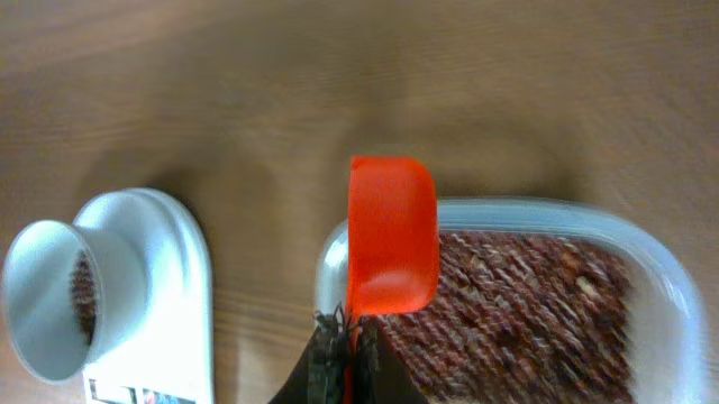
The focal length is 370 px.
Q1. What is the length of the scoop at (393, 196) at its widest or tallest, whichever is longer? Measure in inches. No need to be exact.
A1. 2 inches

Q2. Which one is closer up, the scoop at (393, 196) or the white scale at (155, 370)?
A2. the scoop

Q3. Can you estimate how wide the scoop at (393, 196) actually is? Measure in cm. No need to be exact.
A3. 3 centimeters

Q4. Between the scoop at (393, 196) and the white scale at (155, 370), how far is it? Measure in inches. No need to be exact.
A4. 12 inches

